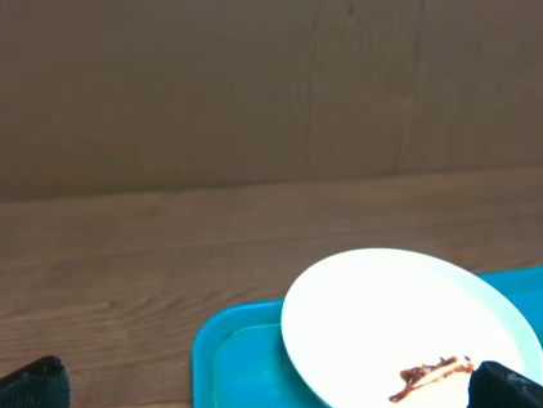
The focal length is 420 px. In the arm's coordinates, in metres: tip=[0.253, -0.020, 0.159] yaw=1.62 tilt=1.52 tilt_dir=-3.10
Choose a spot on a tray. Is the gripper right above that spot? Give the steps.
Tray: pixel (241, 385)
Where the gripper would land: below the picture
Error right in the picture ≈ -0.018 m
Error up in the picture ≈ 0.141 m
Picture right, in the arm's axes = (cos(yaw), sin(yaw)) = (cos(1.62), sin(1.62)) = (-0.049, 0.999)
Picture up, in the arm's axes = (-sin(yaw), cos(yaw)) = (-0.999, -0.049)
Move = error right * picture right + error up * picture up = -0.018 * (-0.049, 0.999) + 0.141 * (-0.999, -0.049) = (-0.140, -0.025) m
Target = tip + move = (0.253, -0.020) + (-0.140, -0.025) = (0.113, -0.045) m
Distance to move = sqrt((-0.140)^2 + (-0.025)^2) = 0.142 m
Lined up (within 0.02 m)? 0.142 >= 0.02, so no
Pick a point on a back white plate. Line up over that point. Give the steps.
Back white plate: pixel (403, 337)
Where the gripper would land: below the picture
Error right in the picture ≈ 0.107 m
Error up in the picture ≈ 0.179 m
Picture right, in the arm's axes = (cos(yaw), sin(yaw)) = (cos(1.62), sin(1.62)) = (-0.049, 0.999)
Picture up, in the arm's axes = (-sin(yaw), cos(yaw)) = (-0.999, -0.049)
Move = error right * picture right + error up * picture up = 0.107 * (-0.049, 0.999) + 0.179 * (-0.999, -0.049) = (-0.184, 0.098) m
Target = tip + move = (0.253, -0.020) + (-0.184, 0.098) = (0.069, 0.078) m
Distance to move = sqrt((-0.184)^2 + 0.098^2) = 0.208 m
Lined up already (within 0.02 m)? 0.208 >= 0.02, so no
